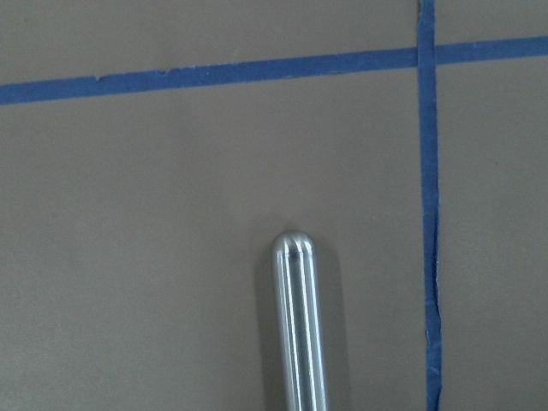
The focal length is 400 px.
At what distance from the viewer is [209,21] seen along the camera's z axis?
19.5cm

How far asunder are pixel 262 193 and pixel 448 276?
118mm

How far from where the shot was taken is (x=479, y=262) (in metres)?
0.228

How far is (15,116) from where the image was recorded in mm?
197

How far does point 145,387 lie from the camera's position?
0.754ft

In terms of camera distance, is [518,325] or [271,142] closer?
[271,142]

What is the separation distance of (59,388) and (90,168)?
0.422ft

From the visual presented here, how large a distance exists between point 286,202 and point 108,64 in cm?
11.3

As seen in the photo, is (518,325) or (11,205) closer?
(11,205)

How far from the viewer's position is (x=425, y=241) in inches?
8.82

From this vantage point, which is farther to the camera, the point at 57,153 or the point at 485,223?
the point at 485,223

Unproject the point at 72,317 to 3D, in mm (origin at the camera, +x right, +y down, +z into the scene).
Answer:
(-111, 60, 219)

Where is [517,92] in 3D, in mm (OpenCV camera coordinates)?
(129, -62, 211)

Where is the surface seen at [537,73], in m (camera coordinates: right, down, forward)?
(0.139, -0.072, 0.210)

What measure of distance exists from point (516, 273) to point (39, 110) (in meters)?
0.274

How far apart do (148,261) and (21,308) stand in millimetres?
74

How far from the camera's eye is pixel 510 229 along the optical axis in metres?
0.226

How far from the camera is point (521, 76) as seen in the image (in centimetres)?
21.0

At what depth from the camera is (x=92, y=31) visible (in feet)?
0.631

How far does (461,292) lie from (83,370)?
0.725ft

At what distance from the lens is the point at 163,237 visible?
21.4 centimetres
